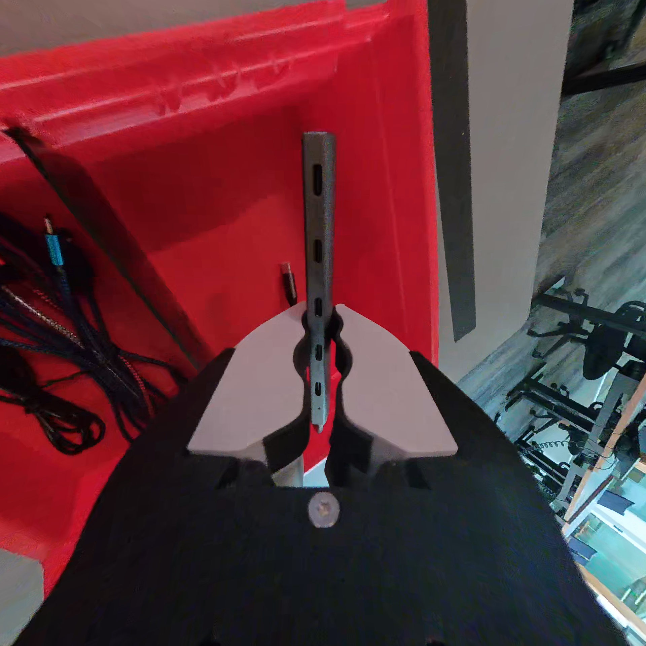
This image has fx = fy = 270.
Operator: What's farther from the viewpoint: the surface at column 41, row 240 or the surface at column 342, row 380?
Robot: the surface at column 41, row 240
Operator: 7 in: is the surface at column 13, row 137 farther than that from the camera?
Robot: no
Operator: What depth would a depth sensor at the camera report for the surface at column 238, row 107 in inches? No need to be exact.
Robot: 6 in
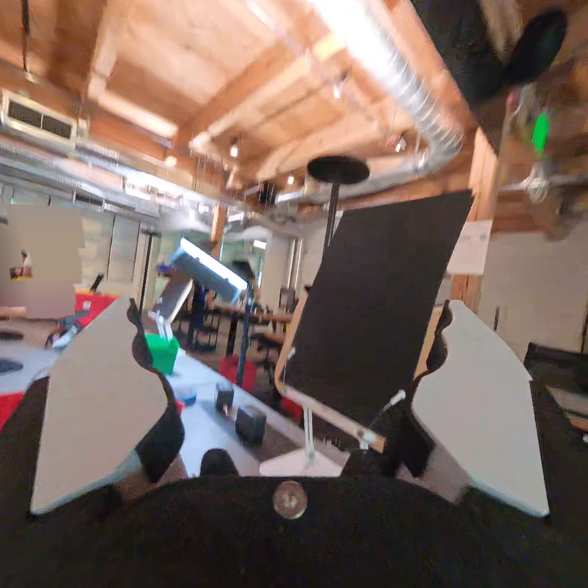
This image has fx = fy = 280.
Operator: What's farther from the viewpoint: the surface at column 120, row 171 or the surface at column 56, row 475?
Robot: the surface at column 120, row 171
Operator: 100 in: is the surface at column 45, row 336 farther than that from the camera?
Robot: no
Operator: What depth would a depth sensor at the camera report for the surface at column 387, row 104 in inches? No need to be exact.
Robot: 131 in
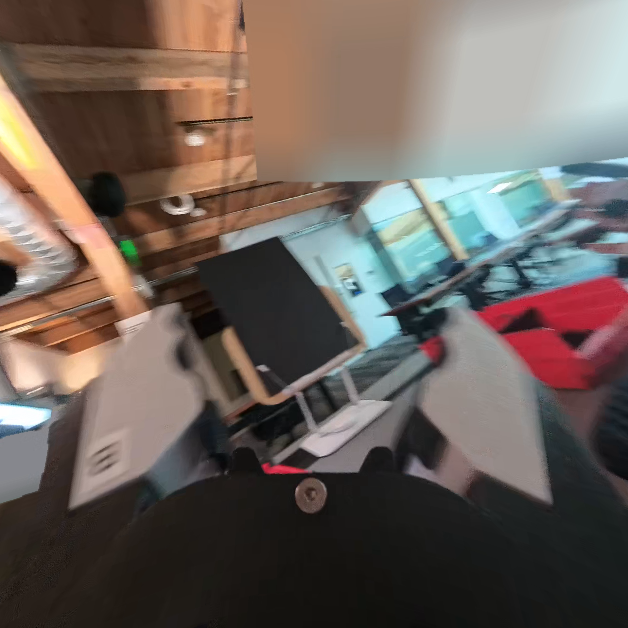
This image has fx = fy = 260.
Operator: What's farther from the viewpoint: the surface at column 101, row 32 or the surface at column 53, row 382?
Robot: the surface at column 53, row 382
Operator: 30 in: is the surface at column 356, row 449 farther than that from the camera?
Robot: no
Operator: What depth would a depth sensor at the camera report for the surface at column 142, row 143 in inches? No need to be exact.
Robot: 106 in
